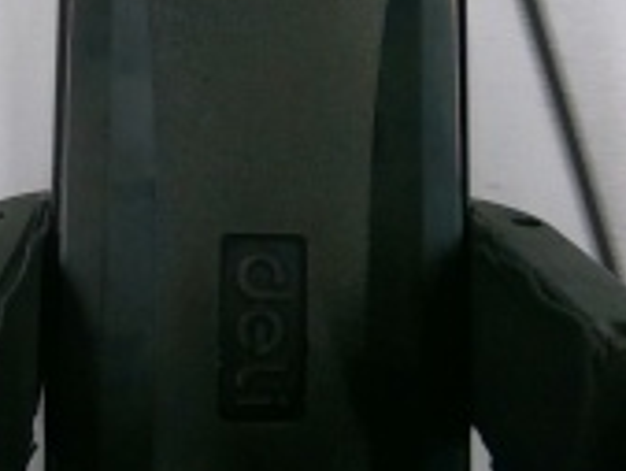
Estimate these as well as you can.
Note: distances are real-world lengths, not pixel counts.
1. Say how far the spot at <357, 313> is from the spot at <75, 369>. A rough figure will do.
0.03 m
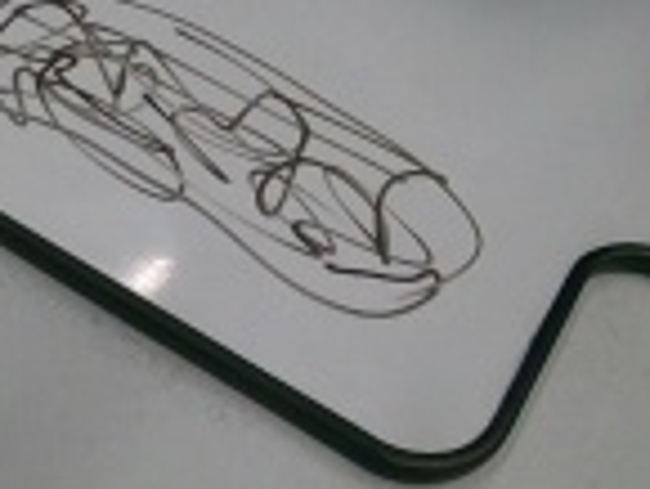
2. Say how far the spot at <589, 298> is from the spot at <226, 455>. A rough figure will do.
0.09 m
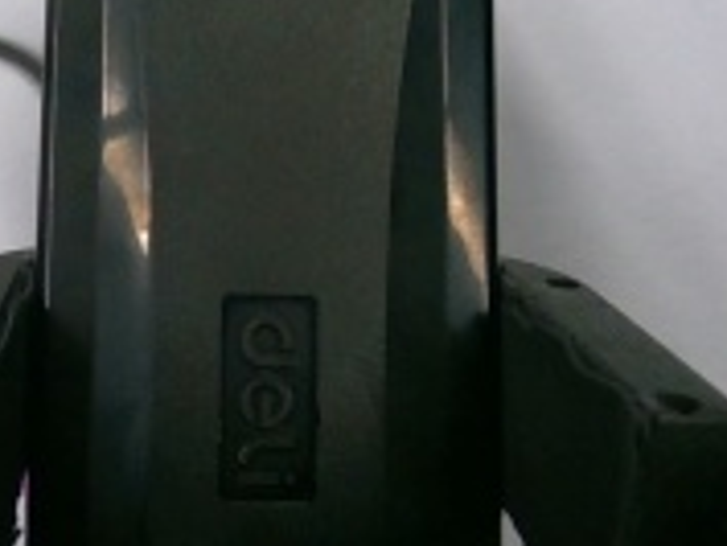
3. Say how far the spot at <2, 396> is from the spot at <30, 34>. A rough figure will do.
0.10 m
